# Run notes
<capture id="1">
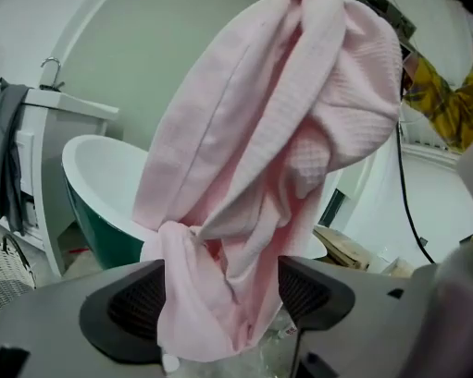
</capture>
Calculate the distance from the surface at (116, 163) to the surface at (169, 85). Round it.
0.67m.
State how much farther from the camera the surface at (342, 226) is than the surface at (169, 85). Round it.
0.94m.
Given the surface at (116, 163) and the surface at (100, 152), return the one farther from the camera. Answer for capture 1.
The surface at (116, 163).
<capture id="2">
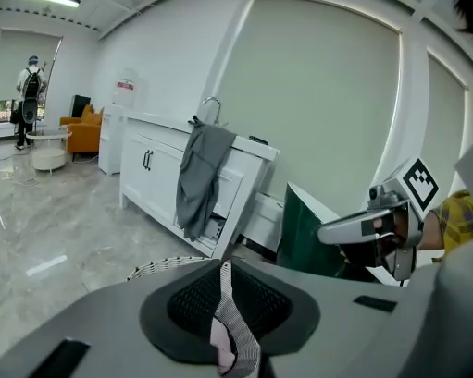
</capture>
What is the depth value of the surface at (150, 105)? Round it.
1.27m.
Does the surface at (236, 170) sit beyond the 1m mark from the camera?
No.
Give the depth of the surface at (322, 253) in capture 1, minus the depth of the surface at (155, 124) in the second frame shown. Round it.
-0.09m.
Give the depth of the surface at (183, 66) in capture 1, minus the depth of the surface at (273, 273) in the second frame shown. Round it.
0.65m.
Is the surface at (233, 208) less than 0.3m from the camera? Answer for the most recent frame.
No.
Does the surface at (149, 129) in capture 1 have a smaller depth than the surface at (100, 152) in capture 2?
Yes.
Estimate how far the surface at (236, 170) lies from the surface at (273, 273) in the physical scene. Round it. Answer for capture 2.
0.52m.
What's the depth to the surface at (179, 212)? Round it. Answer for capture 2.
0.60m.
